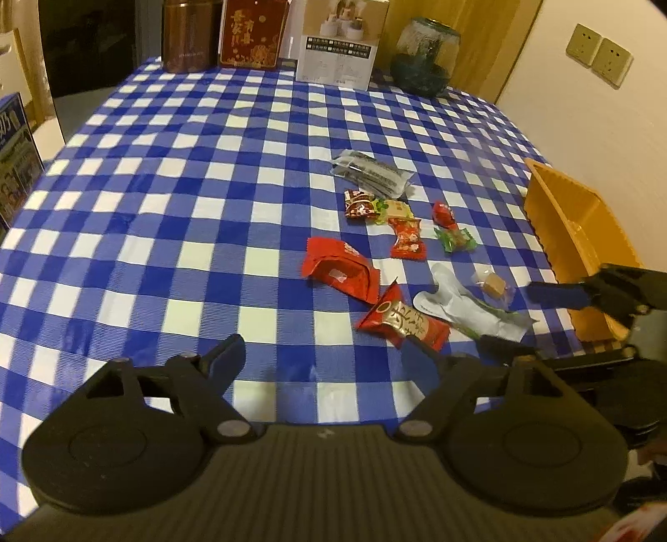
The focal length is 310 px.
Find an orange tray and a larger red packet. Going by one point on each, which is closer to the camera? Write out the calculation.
Orange tray: pixel (570, 249), depth ≈ 27.4 cm
Larger red packet: pixel (332, 262), depth ≈ 23.9 cm
Depths: 23.9 < 27.4
Closer to the camera: larger red packet
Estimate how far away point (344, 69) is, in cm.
48.2
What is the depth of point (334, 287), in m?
0.251
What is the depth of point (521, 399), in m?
0.062
